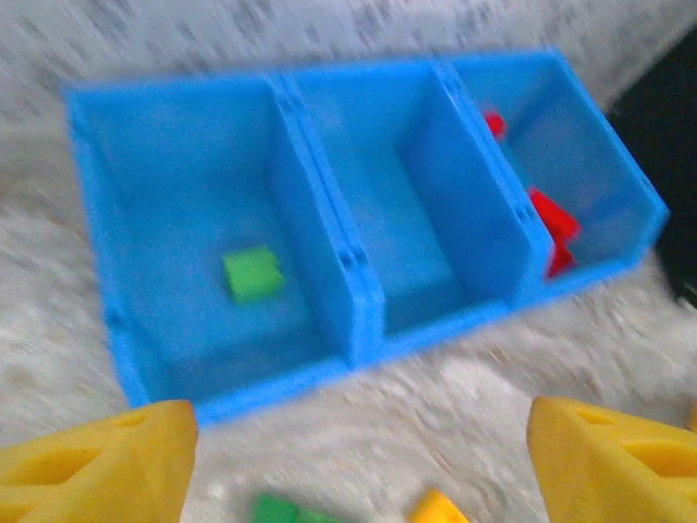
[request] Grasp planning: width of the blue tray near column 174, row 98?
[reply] Approx. 24.4 centimeters
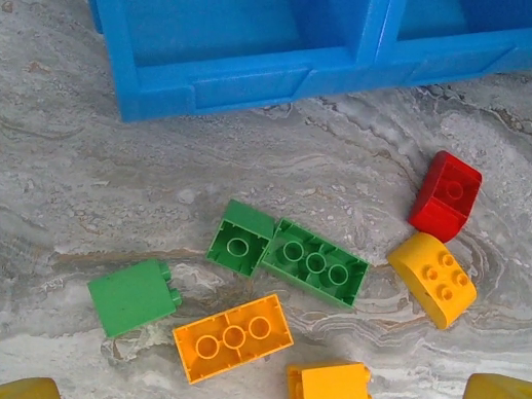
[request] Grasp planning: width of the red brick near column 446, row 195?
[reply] Approx. 3.7 centimeters
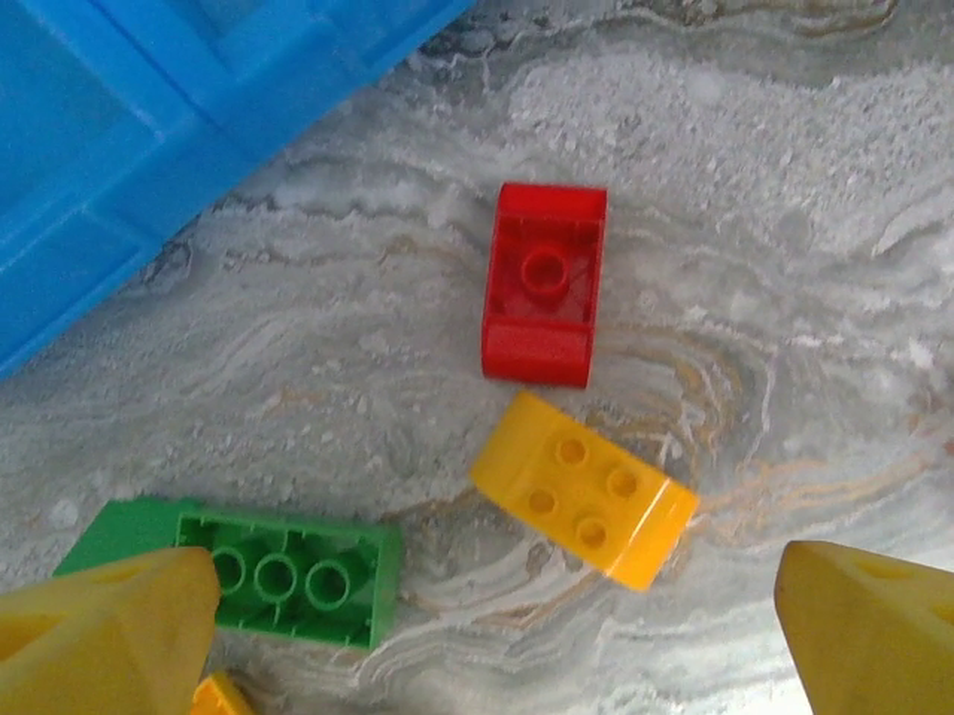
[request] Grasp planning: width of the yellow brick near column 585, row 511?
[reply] Approx. 3.1 centimeters
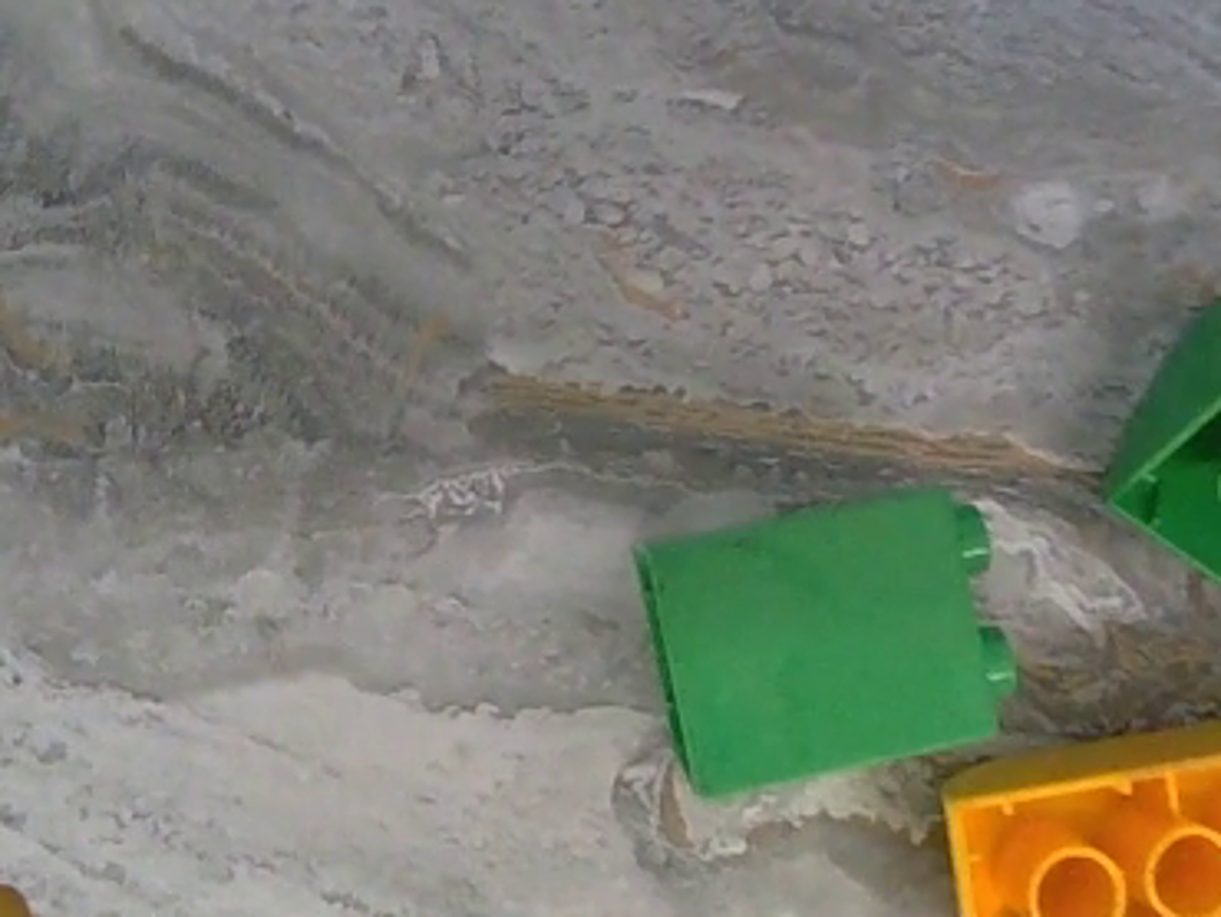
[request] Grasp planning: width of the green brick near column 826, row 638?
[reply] Approx. 4.0 centimeters
